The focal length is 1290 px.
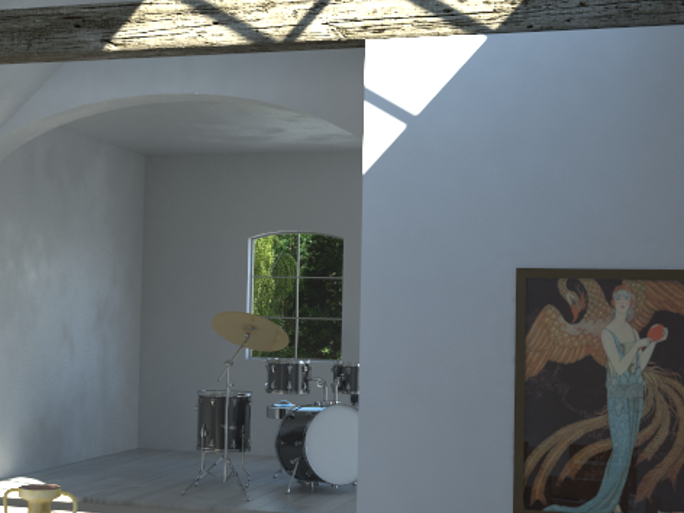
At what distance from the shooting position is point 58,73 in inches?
294

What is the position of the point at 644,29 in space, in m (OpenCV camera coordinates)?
(1.24, -0.94, 5.43)

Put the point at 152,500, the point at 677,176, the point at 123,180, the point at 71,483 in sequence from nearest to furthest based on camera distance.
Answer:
the point at 677,176 < the point at 152,500 < the point at 71,483 < the point at 123,180

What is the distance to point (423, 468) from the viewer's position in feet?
18.2

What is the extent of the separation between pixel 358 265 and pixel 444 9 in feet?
22.1

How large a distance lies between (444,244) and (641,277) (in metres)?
0.82

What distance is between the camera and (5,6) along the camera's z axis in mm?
6532

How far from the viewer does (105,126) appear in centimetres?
1090

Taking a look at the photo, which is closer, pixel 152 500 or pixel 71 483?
pixel 152 500

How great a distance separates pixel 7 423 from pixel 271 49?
5.32 metres

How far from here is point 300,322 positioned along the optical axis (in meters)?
12.5

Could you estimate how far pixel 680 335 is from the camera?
17.5 feet

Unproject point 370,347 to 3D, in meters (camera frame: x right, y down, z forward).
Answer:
(0.12, 0.40, 5.64)

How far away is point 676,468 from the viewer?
5.31m

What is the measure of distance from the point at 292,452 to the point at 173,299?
3.22 m

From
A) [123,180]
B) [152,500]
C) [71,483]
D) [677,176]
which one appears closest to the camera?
[677,176]

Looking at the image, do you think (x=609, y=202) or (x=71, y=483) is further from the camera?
(x=71, y=483)

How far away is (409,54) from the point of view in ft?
18.6

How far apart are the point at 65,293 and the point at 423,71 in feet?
20.6

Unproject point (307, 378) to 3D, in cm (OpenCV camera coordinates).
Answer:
(-27, 96, 1008)

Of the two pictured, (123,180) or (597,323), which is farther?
(123,180)

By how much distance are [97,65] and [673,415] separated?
3877mm

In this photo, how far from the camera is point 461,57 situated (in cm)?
561
